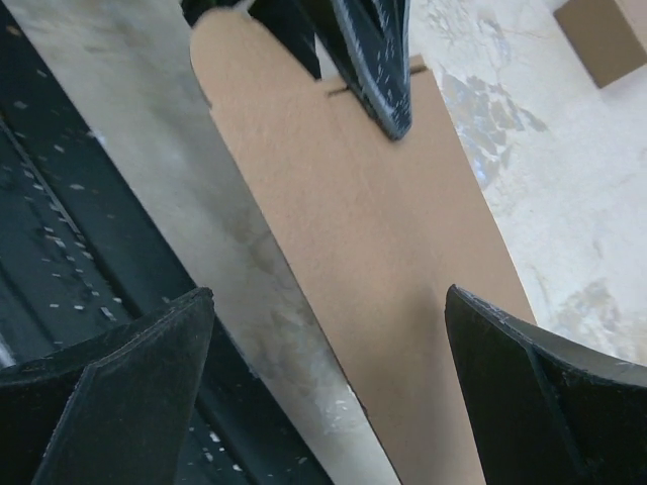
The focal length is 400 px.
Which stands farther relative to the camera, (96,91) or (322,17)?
(96,91)

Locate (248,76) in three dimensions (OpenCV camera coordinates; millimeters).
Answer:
(-27, -55, 126)

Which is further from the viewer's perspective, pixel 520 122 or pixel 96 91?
pixel 520 122

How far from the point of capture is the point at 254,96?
0.13 m

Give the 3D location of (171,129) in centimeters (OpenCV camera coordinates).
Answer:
(-10.7, -7.9, 26.4)

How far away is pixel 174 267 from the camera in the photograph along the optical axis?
0.832 feet

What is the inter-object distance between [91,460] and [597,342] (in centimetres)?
40.1

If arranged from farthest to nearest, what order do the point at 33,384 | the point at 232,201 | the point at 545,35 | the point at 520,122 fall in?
the point at 545,35
the point at 520,122
the point at 232,201
the point at 33,384

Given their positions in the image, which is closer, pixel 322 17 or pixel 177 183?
pixel 322 17

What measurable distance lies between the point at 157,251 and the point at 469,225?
0.19 meters

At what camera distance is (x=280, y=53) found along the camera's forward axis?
0.446 feet

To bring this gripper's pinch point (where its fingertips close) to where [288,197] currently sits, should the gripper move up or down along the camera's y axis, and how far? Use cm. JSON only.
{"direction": "up", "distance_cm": 3.5}

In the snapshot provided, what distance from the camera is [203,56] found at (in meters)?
0.12

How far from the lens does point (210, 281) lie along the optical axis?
0.26 meters

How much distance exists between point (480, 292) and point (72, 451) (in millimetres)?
172

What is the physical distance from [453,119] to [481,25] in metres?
0.11

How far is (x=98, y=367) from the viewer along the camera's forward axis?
0.08 meters

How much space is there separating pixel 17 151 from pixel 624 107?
531 millimetres

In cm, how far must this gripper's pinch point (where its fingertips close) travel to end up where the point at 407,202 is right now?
5.4

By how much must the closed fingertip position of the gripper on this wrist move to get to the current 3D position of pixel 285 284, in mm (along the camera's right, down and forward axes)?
(-30, 7, 124)

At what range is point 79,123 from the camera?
0.25m

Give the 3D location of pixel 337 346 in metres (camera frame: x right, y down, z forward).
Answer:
(0.002, 0.033, 0.134)

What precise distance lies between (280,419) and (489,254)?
0.17m

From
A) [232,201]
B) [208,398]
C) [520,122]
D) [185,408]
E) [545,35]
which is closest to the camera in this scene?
[185,408]

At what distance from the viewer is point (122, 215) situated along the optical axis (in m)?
0.25

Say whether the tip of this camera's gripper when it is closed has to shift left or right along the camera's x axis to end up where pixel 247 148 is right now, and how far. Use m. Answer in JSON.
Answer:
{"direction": "left", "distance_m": 0.025}

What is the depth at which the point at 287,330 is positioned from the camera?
0.27 meters
